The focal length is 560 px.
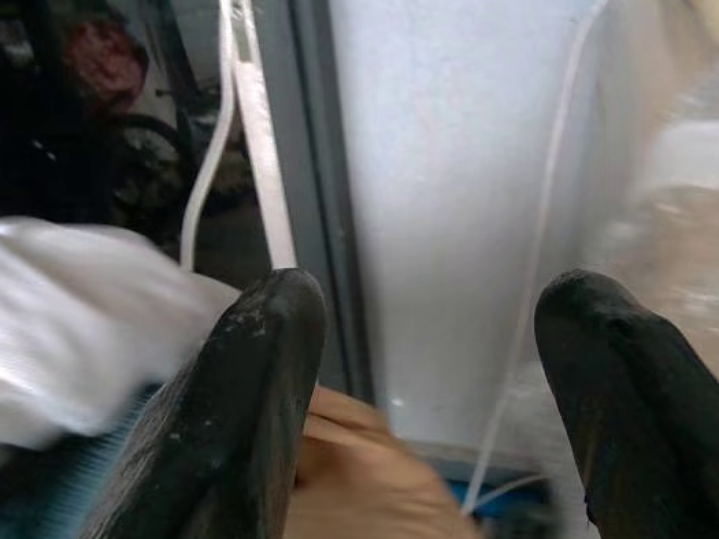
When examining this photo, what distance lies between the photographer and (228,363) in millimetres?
68

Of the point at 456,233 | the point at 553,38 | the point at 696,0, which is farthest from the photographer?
the point at 456,233

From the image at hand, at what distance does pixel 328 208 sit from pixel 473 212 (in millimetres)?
201

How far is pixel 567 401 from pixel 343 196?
28.06 inches

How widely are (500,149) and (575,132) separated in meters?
0.094

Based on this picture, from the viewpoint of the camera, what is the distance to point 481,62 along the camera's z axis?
24.81 inches

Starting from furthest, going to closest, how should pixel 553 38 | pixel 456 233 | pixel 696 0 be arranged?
pixel 456 233, pixel 553 38, pixel 696 0

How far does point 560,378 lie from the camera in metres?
0.091

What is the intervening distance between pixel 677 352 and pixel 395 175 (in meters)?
0.697

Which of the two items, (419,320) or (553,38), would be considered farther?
(419,320)

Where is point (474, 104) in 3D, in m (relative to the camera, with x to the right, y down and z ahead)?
(0.139, -0.199, 0.661)

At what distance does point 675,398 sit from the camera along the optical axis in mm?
62

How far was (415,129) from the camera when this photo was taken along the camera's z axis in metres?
0.703

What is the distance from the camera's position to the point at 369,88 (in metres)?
0.690

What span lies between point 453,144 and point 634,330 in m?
0.654

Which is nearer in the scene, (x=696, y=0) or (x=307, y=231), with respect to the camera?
(x=696, y=0)

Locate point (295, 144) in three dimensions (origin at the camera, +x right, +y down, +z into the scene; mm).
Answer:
(-81, -160, 713)

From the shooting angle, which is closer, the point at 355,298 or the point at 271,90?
the point at 271,90

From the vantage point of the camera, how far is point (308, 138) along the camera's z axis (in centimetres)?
72.1

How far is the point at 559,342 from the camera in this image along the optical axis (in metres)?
0.091

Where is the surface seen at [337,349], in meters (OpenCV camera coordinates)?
(-0.034, 0.128, 0.896)

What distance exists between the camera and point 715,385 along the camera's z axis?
63 millimetres

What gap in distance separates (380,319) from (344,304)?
0.077 metres
